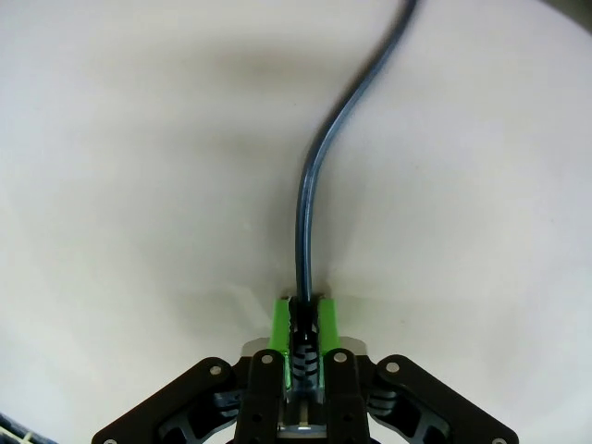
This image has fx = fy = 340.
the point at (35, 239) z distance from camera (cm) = 15
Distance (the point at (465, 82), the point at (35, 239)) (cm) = 23
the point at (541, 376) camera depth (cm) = 18
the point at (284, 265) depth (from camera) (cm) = 15
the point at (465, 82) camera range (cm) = 12
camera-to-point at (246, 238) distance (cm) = 15
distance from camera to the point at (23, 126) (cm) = 13
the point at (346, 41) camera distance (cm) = 12
